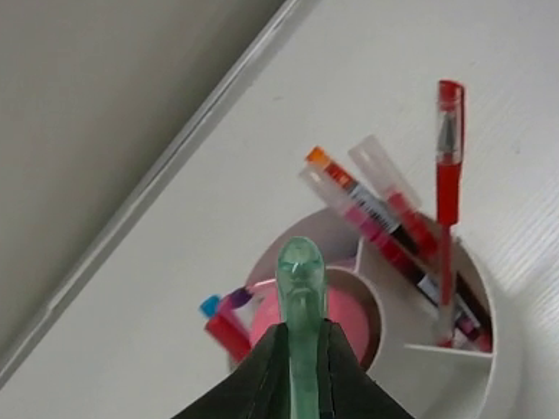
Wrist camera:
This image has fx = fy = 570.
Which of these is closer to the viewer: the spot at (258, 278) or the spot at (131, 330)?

spot at (258, 278)

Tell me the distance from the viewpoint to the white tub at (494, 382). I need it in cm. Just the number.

23.8

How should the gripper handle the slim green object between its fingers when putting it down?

Lower it gently before releasing

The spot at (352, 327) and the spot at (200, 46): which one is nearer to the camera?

spot at (352, 327)

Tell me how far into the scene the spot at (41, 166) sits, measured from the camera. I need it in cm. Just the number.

50.2

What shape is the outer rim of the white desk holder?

Rounded, roughly circular

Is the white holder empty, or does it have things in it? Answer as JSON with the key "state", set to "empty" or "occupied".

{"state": "occupied"}

